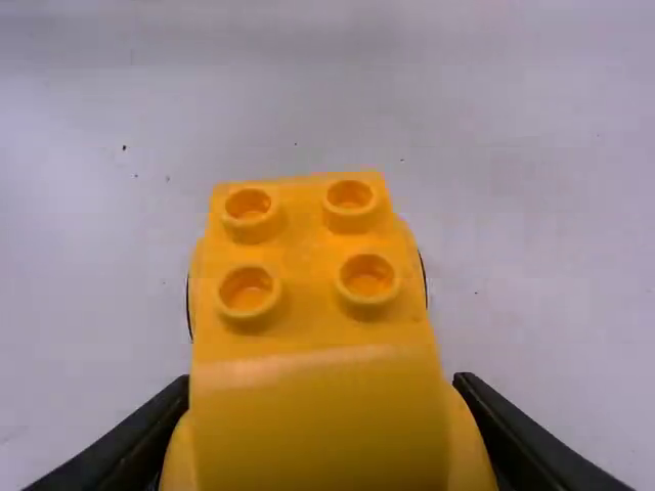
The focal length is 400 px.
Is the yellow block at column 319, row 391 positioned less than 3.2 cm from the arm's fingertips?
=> no
